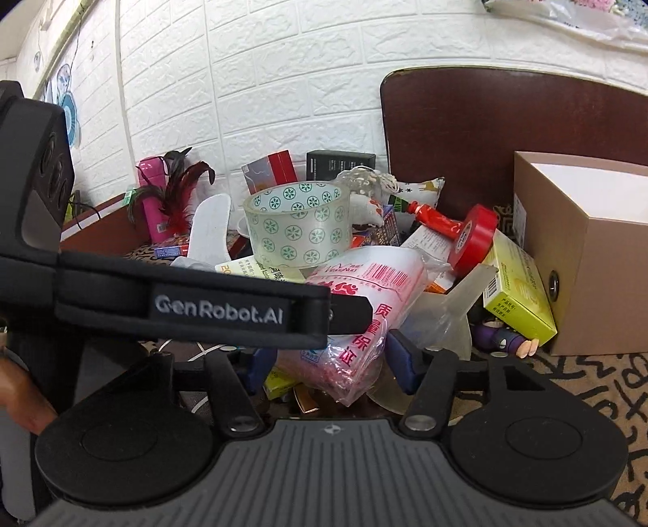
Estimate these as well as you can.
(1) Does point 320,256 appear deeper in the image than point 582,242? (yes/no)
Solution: Yes
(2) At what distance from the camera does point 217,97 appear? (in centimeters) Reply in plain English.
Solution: Somewhere near 49.7 cm.
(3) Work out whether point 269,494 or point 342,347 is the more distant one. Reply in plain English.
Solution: Point 342,347, it's more distant.
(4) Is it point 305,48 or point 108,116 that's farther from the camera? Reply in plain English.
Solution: Point 108,116, I'd say.
